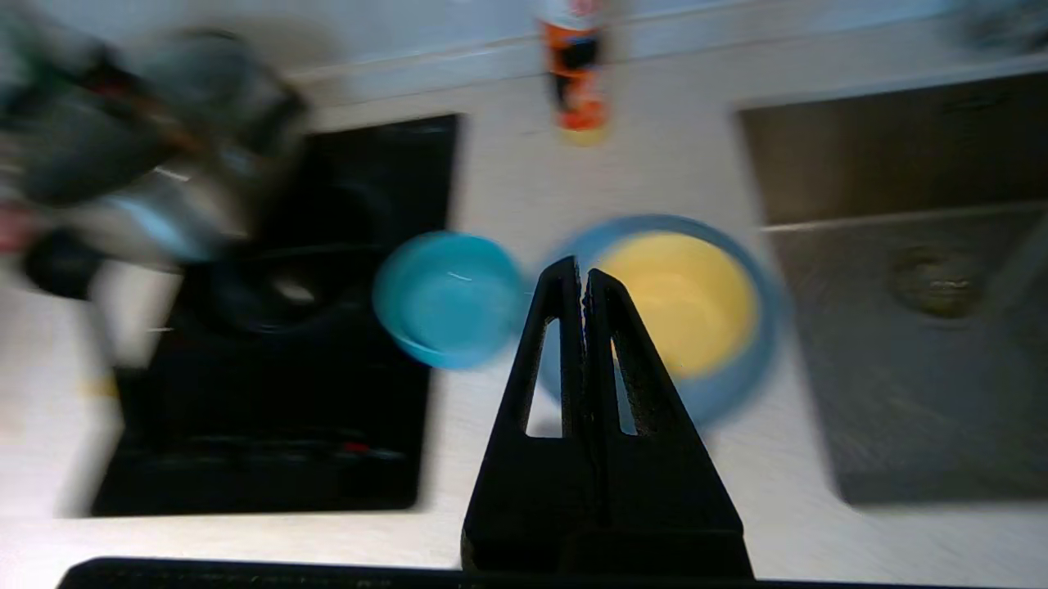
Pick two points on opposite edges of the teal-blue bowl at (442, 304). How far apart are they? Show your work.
Physical size ≈ 11.7 cm
Edge pixels: (395, 340), (509, 255)
Size in pixels = √((509 - 395)² + (340 - 255)²) = 142 px
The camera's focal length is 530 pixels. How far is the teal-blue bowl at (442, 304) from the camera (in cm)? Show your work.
Depth = focal length × physical size / size in pixels = 530 × 11.7 / 142 = 43.7 cm
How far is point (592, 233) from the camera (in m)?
0.456
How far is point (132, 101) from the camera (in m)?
0.489
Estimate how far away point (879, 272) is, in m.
0.655
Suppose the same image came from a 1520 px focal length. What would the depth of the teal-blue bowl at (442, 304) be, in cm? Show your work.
Depth = focal length × physical size / size in pixels = 1520 × 11.7 / 142 = 125.2 cm
